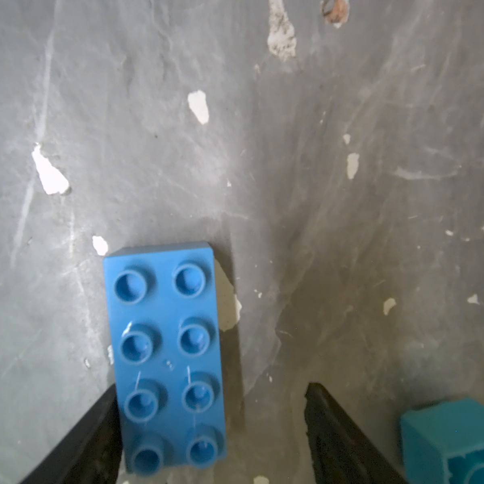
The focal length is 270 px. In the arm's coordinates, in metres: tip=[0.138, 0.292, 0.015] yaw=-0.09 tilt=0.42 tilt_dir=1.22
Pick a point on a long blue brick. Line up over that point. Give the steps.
Long blue brick: at (165, 355)
Where the gripper would land: (213, 398)
Error right in the image ~ -0.016 m
Error up in the image ~ 0.020 m
Image right, in the arm's axes = (cos(yaw), sin(yaw)) = (cos(-0.09), sin(-0.09)) = (0.996, -0.090)
Image up, in the arm's axes = (-sin(yaw), cos(yaw)) = (0.090, 0.996)
Move = error right * image right + error up * image up = -0.016 * (0.996, -0.090) + 0.020 * (0.090, 0.996) = (-0.014, 0.021) m
Target = tip + move = (0.138, 0.292) + (-0.014, 0.021) = (0.124, 0.313) m
Length of the move = sqrt((-0.014)**2 + 0.021**2) = 0.025 m
Already lined up (within 0.02 m)? 0.025 >= 0.02, so no
